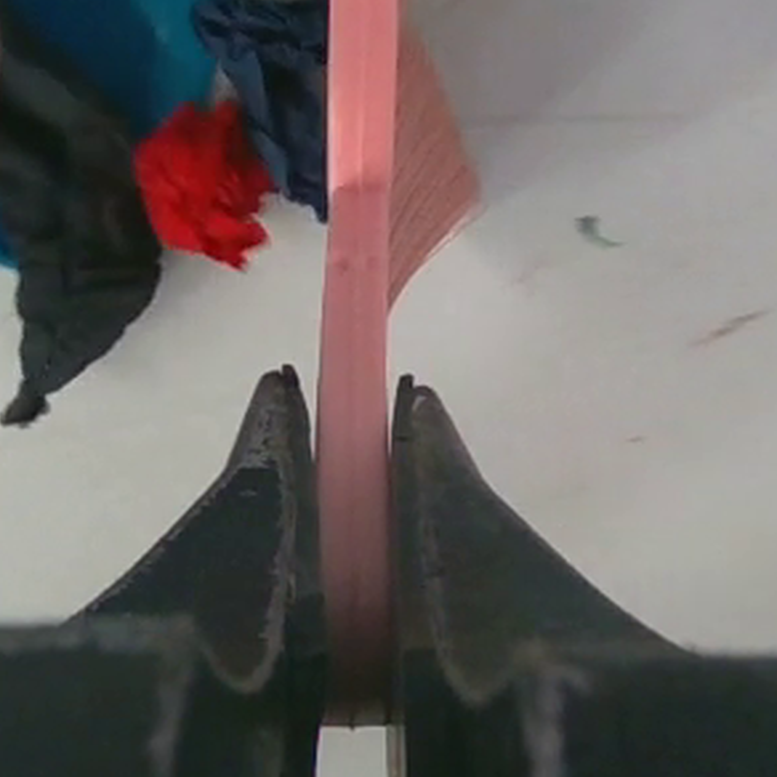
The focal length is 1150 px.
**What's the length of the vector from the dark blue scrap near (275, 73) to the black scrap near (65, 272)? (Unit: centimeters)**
7.4

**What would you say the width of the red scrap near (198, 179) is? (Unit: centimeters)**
3.2

